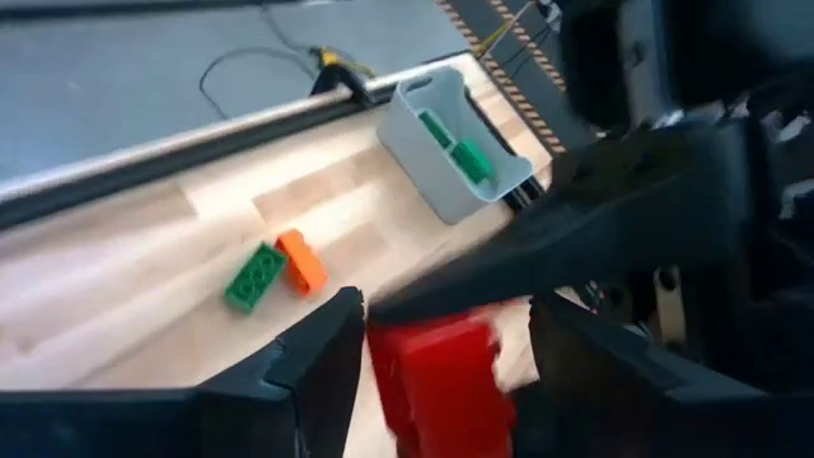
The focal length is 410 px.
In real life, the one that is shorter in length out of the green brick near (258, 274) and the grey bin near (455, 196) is the green brick.
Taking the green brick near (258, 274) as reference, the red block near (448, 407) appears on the right side in the photo.
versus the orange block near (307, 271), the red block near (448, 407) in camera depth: closer
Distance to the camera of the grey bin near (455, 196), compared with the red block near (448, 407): farther.
